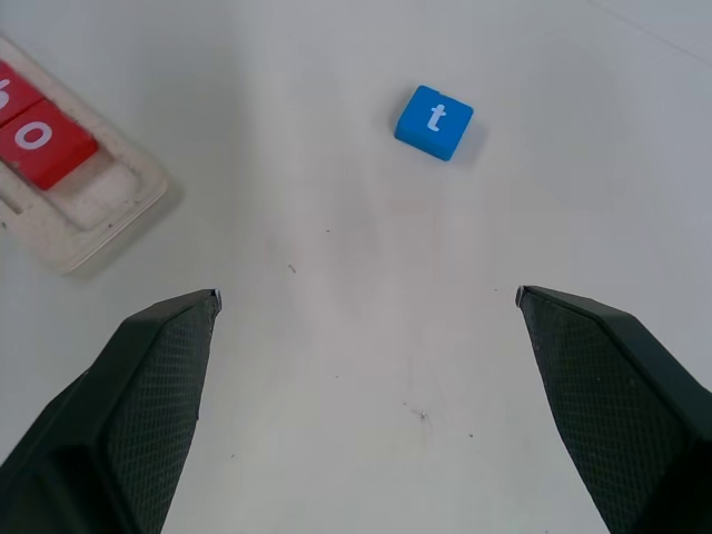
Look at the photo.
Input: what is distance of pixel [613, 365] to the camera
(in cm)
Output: 6.8 cm
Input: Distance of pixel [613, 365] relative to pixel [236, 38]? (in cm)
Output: 24.4 cm
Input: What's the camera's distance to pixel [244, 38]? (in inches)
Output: 9.4 in
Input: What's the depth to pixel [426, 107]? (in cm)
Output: 21.6 cm
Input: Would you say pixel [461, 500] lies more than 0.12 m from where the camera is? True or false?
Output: true
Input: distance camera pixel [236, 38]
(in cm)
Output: 23.9 cm
